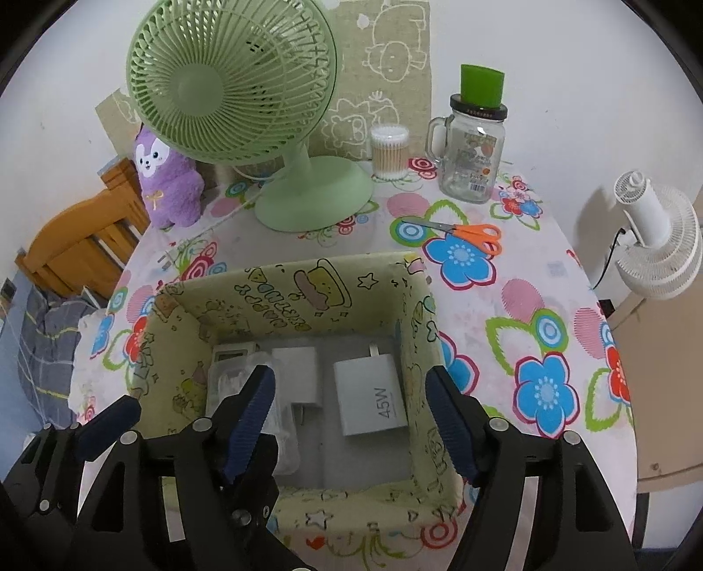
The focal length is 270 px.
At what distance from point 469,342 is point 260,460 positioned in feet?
0.657

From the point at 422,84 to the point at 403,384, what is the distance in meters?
0.415

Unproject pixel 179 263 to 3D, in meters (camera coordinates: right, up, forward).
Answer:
(-0.250, 0.055, 0.337)

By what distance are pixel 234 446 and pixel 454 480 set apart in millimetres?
92

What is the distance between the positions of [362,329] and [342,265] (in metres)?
0.073

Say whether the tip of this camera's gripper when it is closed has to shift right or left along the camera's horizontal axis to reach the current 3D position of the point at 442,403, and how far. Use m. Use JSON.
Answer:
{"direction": "right", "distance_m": 0.033}

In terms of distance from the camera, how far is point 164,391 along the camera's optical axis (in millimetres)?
157

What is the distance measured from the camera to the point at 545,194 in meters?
0.453

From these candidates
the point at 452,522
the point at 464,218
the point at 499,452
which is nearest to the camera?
the point at 499,452

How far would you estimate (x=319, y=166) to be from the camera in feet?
1.220

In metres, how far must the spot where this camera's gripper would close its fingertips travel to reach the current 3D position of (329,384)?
0.093

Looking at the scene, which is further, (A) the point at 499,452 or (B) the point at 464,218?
(B) the point at 464,218

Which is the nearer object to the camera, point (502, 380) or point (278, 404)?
point (278, 404)

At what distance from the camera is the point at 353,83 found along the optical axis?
12.14 inches

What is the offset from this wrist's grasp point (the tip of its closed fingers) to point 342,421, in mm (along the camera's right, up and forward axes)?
(-6, -47, 45)

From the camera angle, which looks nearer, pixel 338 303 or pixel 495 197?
pixel 338 303

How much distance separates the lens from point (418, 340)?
145mm

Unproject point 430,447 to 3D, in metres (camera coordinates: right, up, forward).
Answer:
(0.040, -0.073, 0.117)

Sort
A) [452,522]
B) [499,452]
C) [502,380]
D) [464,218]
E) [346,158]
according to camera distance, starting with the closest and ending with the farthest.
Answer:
1. [499,452]
2. [452,522]
3. [502,380]
4. [464,218]
5. [346,158]

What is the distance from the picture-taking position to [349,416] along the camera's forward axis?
174 millimetres

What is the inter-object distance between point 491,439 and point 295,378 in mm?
156

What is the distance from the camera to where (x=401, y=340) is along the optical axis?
0.188 metres

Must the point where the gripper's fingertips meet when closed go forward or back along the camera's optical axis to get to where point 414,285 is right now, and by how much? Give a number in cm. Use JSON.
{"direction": "forward", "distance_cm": 2.5}

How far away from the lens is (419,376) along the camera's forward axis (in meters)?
0.140

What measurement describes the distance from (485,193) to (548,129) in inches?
10.53

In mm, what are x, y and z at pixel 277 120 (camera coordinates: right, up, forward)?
(-60, 150, 182)

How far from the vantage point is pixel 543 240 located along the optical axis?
0.281m
